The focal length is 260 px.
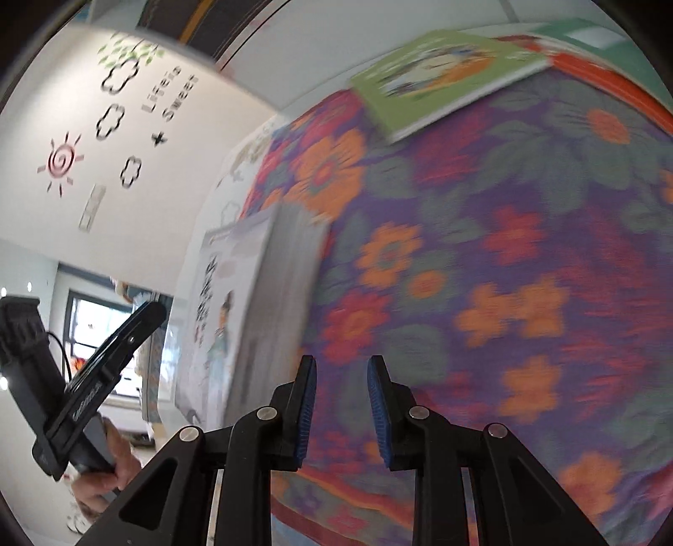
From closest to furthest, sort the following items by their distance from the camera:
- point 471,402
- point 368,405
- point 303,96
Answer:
point 471,402 → point 368,405 → point 303,96

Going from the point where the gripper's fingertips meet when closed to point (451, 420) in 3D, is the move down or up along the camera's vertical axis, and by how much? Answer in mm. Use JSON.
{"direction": "down", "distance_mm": 27}

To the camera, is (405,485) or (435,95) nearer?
(405,485)

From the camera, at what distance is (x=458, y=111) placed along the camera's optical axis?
0.148 meters

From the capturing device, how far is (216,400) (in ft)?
0.577

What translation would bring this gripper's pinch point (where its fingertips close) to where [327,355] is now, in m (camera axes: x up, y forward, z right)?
(-0.005, 0.047, -0.008)

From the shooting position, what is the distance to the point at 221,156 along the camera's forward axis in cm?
132.4

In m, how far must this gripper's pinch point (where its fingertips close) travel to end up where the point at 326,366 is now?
0.049

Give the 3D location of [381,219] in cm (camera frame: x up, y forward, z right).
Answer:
(5.4, 17.5, 3.0)

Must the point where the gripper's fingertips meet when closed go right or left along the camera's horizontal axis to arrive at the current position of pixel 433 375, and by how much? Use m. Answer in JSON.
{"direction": "right", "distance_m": 0.049}

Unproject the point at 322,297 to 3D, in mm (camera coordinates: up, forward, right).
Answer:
(-1, 194, -12)

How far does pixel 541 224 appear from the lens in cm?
10.2

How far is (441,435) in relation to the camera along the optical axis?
0.205 feet

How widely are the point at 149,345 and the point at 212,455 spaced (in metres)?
1.698

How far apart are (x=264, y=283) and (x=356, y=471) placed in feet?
0.469

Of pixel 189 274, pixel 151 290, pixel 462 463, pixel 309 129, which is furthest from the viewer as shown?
pixel 151 290

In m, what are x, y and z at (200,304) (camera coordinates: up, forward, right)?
(-0.009, 0.250, -0.147)

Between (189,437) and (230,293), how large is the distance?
0.151 meters

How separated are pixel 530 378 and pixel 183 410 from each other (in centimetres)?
30.8

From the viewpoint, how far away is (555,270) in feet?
0.306

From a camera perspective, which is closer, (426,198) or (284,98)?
(426,198)

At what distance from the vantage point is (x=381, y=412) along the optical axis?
7.9cm

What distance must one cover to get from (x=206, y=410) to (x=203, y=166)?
1551 mm

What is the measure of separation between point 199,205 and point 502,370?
1.583m

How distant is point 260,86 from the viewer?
1.236ft

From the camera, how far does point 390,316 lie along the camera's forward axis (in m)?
0.153
